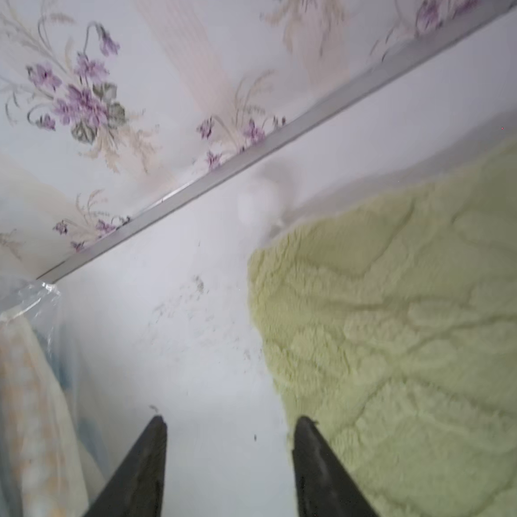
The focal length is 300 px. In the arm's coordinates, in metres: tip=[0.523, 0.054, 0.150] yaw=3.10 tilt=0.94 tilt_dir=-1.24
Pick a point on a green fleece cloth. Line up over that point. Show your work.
Green fleece cloth: at (465, 320)
Going straight down, the gripper lands at: (304, 415)
Error right in the picture ≈ 0.092 m
Error up in the picture ≈ 0.047 m
Picture right, in the arm's axes = (cos(yaw), sin(yaw)) = (cos(3.10), sin(3.10)) = (-0.999, 0.042)
Picture up, in the arm's axes = (-sin(yaw), cos(yaw)) = (-0.042, -0.999)
Move = error right × picture right + error up × picture up = 0.092 × (-0.999, 0.042) + 0.047 × (-0.042, -0.999) = (-0.094, -0.043) m
Target = tip + move = (0.523, 0.054) + (-0.094, -0.043) = (0.429, 0.011) m
Length of the move = √((-0.094)² + (-0.043)²) = 0.103 m
Lined up already (within 0.02 m)? 0.103 ≥ 0.02, so no
